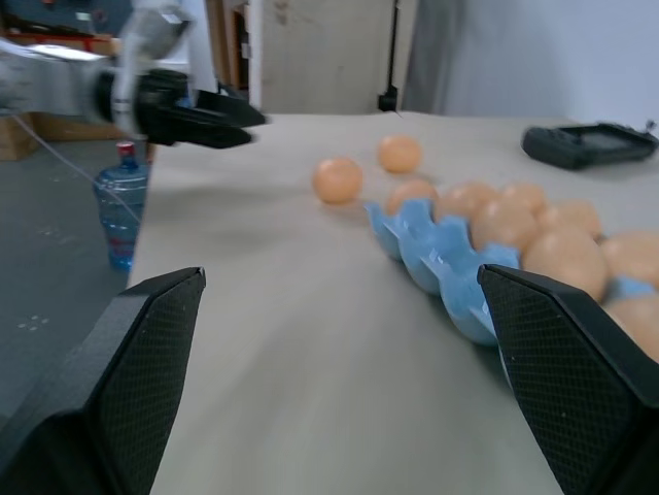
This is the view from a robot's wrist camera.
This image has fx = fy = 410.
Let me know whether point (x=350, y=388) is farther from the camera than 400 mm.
nope
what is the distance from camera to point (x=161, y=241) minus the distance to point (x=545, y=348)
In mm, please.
221
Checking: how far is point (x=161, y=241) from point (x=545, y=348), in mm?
273
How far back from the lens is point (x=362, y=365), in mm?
201
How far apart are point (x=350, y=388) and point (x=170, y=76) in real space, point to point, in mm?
297
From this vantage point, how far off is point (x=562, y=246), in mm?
223
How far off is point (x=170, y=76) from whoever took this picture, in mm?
344
